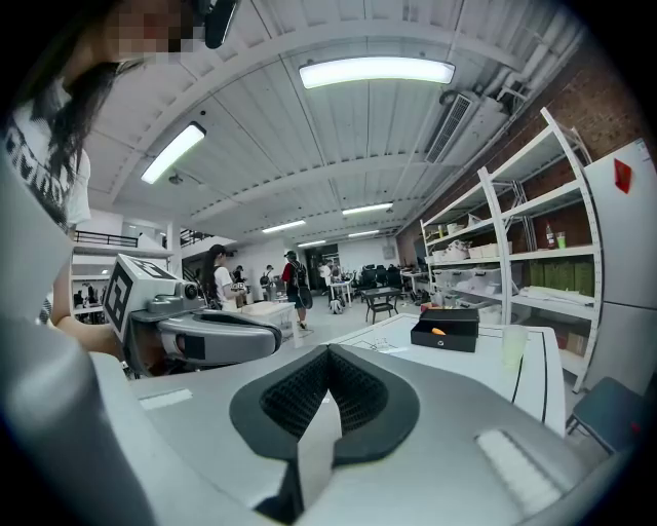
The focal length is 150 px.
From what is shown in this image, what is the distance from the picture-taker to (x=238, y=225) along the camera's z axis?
13.680ft

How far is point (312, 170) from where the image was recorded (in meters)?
2.44

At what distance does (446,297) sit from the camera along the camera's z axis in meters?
2.39

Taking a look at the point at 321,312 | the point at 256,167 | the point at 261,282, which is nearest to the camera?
the point at 256,167

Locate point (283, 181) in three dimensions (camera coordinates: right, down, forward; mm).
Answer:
(-784, -1516, 2540)

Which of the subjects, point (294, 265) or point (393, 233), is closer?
point (294, 265)

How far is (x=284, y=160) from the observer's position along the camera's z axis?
213.8 centimetres

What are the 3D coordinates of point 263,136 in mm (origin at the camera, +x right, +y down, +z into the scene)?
(-831, -1680, 1586)

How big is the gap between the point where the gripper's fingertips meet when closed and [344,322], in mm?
3420

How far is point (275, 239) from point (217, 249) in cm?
383.7

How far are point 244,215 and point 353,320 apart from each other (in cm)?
372.7

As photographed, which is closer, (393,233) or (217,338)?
(217,338)

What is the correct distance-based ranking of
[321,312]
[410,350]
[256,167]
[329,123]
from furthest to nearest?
1. [321,312]
2. [256,167]
3. [329,123]
4. [410,350]

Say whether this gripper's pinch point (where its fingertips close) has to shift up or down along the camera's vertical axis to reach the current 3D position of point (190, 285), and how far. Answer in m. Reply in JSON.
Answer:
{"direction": "up", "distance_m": 0.029}

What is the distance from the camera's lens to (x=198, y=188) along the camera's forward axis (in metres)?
2.17

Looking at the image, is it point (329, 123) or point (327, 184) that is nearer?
point (329, 123)

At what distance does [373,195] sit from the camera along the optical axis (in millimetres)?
3731

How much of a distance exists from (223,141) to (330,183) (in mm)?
2060

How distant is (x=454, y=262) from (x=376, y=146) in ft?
7.30

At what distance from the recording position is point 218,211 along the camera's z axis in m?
2.83

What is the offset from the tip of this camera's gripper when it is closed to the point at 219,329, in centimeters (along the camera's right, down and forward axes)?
(-8.4, 0.0, 0.4)

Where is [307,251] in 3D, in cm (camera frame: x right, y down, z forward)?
(-72.6, -52.4, 556.2)

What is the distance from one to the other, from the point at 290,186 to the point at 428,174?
2969 mm

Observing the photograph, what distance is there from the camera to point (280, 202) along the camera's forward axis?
135.69 inches

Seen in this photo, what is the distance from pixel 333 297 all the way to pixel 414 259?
2952 mm

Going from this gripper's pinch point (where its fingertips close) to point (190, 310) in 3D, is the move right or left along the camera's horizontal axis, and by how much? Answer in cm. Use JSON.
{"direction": "left", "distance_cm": 15.5}

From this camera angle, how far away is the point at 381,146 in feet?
6.62
